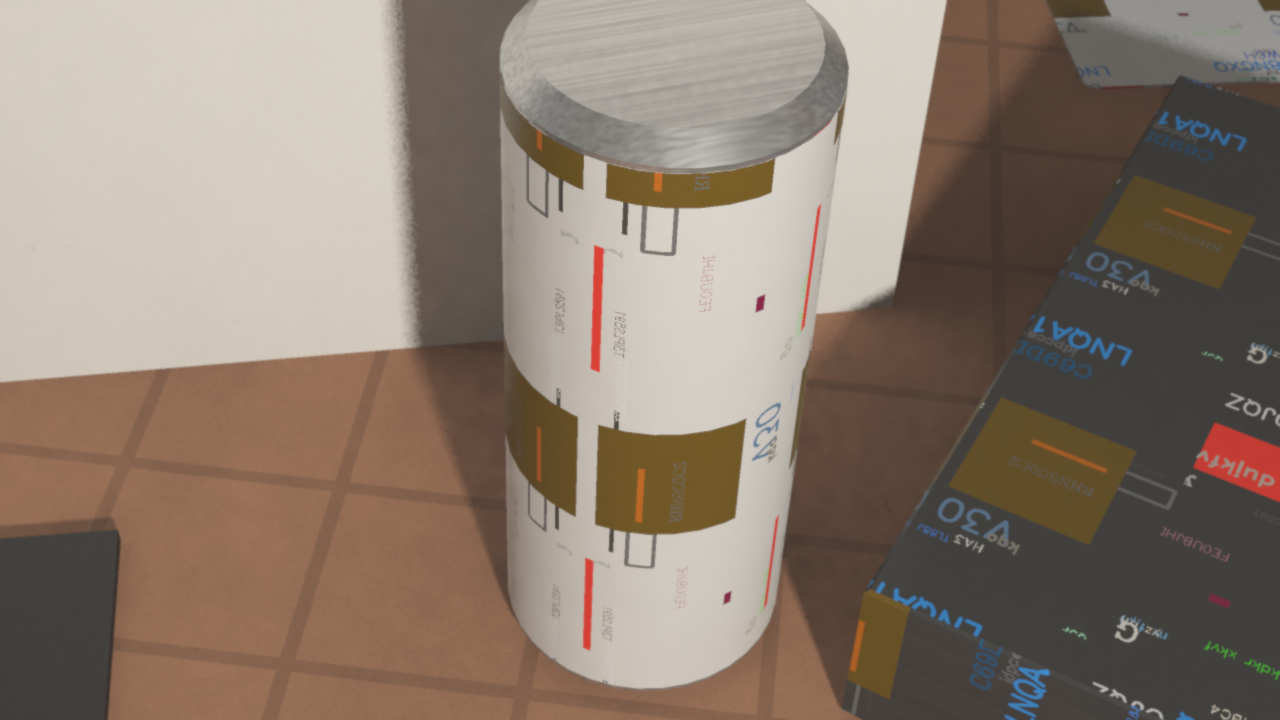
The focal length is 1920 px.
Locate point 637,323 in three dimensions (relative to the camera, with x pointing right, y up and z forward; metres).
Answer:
(0.000, 0.006, 0.295)

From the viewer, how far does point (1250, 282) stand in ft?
1.316

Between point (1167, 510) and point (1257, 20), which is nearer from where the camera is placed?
point (1167, 510)

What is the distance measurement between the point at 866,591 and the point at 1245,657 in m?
0.066

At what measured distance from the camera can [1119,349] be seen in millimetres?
385

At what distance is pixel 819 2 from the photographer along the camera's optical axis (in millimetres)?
382

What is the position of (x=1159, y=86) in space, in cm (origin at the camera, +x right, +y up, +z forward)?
(13.8, 7.3, 51.1)

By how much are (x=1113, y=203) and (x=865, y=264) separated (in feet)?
0.184

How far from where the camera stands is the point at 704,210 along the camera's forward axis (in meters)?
0.279

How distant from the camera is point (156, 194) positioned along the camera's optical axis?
389 mm

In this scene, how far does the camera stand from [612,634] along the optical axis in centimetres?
35.1

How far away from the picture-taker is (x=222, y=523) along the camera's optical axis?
39.2 cm

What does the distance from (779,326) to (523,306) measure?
41 millimetres

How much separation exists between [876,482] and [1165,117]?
113 millimetres

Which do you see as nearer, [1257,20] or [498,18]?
[498,18]

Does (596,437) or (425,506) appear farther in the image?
(425,506)

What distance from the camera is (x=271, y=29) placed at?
366mm
